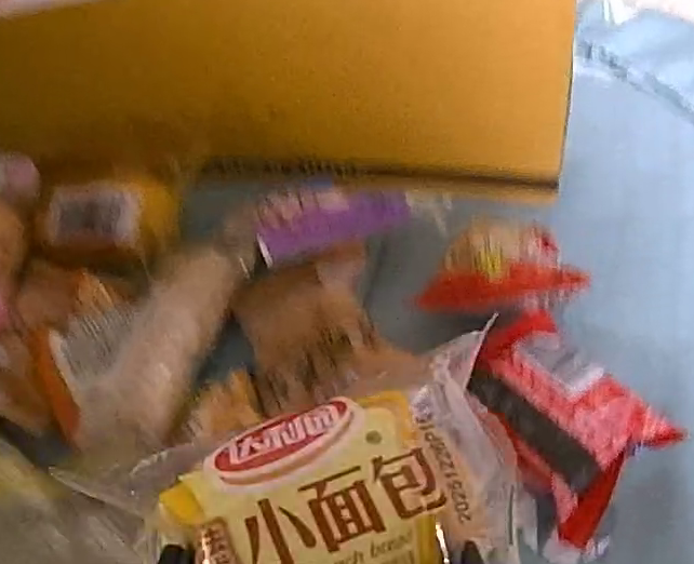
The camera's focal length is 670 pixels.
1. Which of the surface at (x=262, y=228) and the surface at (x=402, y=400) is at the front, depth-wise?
The surface at (x=402, y=400).
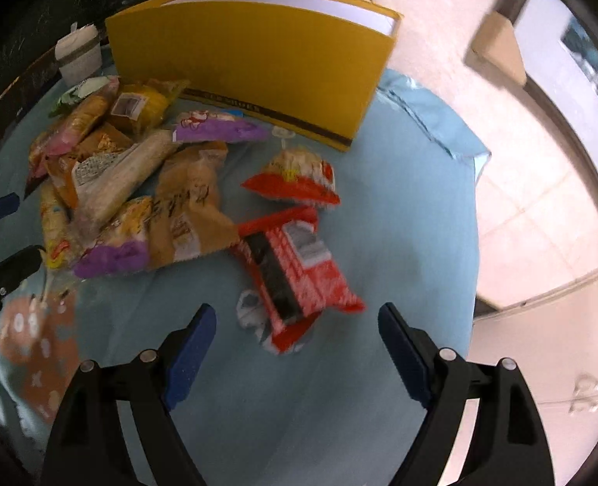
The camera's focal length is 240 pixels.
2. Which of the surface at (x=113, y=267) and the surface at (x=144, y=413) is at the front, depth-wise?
The surface at (x=144, y=413).
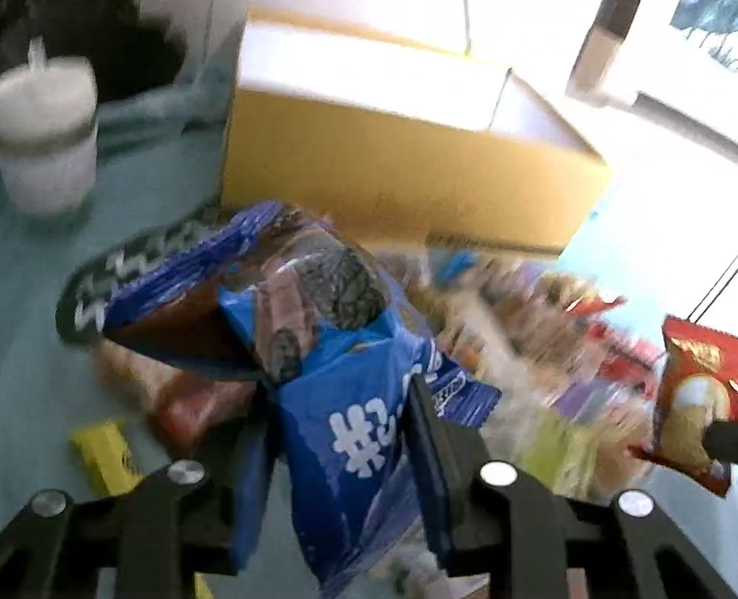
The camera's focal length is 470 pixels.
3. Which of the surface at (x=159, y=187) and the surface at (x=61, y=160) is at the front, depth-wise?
The surface at (x=61, y=160).
